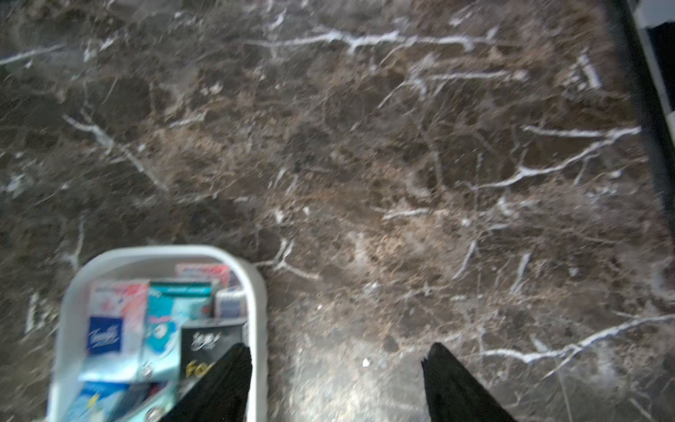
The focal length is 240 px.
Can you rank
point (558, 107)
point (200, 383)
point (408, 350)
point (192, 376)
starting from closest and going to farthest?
point (200, 383) < point (192, 376) < point (408, 350) < point (558, 107)

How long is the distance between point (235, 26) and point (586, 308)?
48.5 centimetres

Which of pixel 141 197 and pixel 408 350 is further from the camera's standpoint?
pixel 141 197

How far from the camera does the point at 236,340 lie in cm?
19.2

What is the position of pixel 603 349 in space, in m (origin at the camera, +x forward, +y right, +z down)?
(0.229, 0.261, 0.121)

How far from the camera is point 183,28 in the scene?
0.975 ft

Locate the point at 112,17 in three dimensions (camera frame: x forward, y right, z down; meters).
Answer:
(0.305, -0.285, -0.238)

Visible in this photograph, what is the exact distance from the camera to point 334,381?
0.783 feet

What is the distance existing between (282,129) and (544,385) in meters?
0.362

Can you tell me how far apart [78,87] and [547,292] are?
1.905 feet

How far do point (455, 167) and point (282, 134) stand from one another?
0.196 metres

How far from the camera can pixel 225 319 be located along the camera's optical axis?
19.8 centimetres

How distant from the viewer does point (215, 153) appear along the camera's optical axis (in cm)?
27.5

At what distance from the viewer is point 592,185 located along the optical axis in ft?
0.812

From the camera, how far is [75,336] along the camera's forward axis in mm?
199

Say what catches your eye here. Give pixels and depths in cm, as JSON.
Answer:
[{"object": "brown marble tabletop", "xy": [365, 145], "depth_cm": 26.6}]

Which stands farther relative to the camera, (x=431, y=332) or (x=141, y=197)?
(x=141, y=197)

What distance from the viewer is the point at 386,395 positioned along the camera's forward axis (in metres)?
0.235
